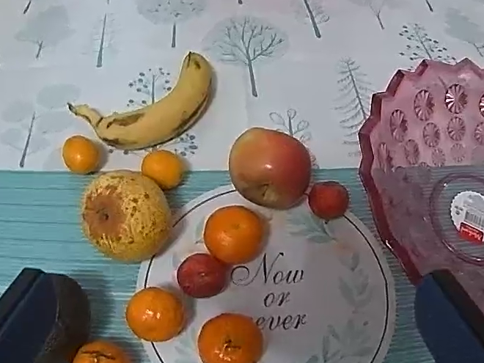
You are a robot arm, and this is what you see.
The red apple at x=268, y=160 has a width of 0.065 m.
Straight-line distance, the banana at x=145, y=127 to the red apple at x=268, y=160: 0.118 m.
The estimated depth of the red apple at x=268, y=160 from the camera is 0.343 m.
